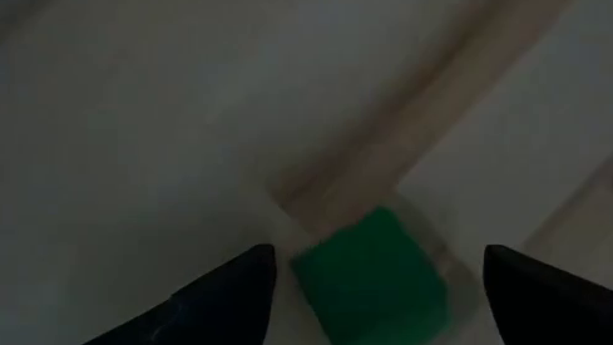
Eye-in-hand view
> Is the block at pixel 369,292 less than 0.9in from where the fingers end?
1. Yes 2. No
1.
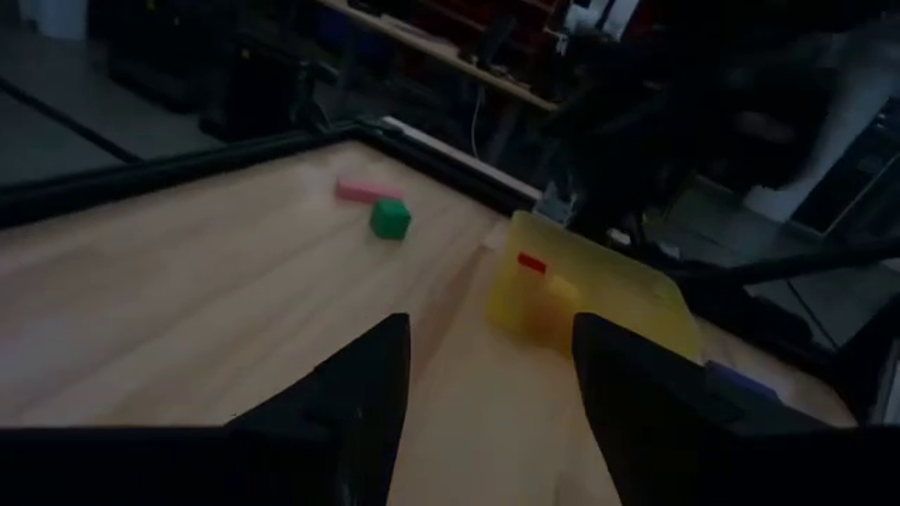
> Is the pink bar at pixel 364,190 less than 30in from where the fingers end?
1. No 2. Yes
2.
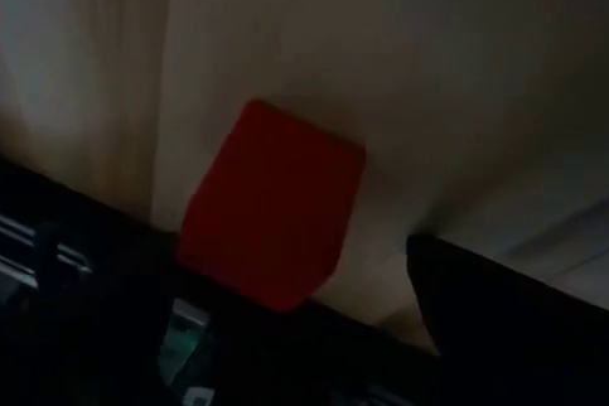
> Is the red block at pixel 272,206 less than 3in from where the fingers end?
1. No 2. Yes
2.
